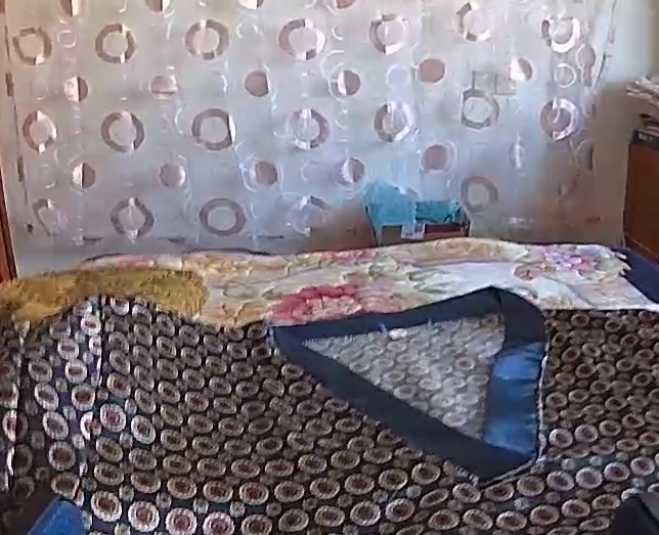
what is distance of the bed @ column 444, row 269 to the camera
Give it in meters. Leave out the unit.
1.45
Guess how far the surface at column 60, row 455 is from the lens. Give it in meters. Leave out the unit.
0.29
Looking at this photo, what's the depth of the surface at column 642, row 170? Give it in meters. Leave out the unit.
2.11
